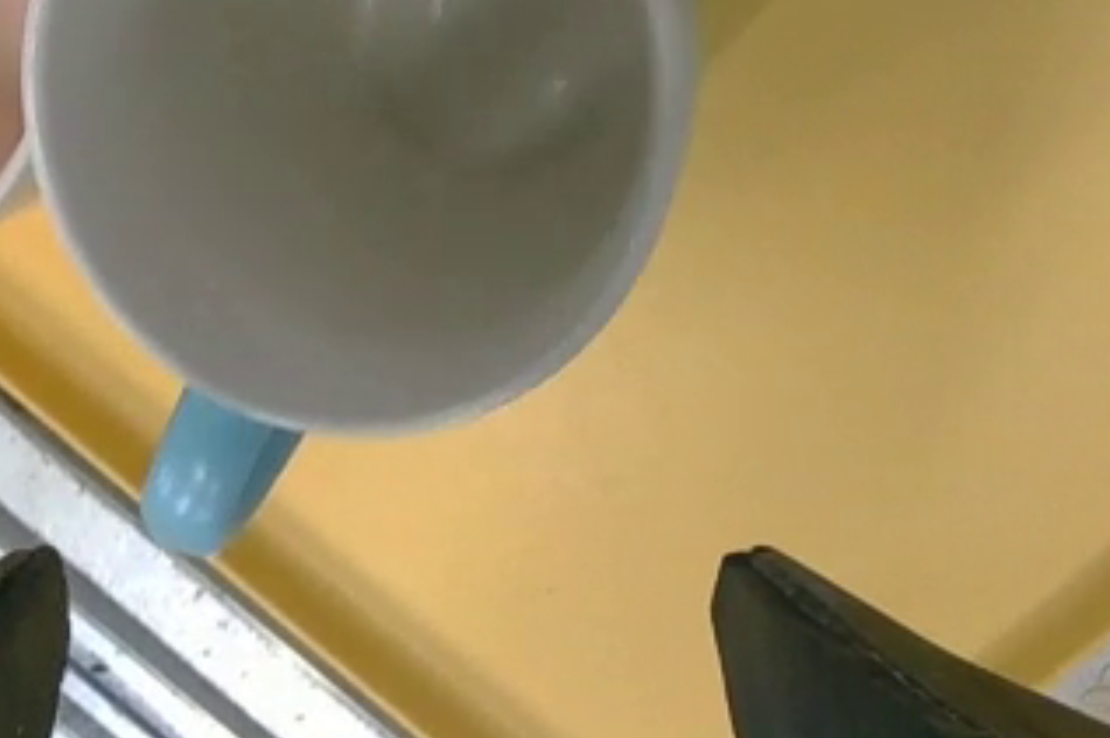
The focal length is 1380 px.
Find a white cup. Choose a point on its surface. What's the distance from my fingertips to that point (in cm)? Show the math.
Where the fingertips would meet: at (391, 575), depth ≈ 14.9 cm
White cup: at (365, 12), depth ≈ 24.5 cm
Ahead = object depth - fingertip depth = 24.5 - 14.9 = 9.6 cm
Right of the fingertips ≈ -0.5 cm
Down from the fingertips ≈ -8.9 cm
Distance = sqrt(ahead^2 + right^2 + down^2) = sqrt(9.6^2 + (-0.5)^2 + (-8.9)^2) = 13.1 cm
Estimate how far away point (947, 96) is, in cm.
24.0
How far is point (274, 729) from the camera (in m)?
0.324
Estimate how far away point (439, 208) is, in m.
0.234
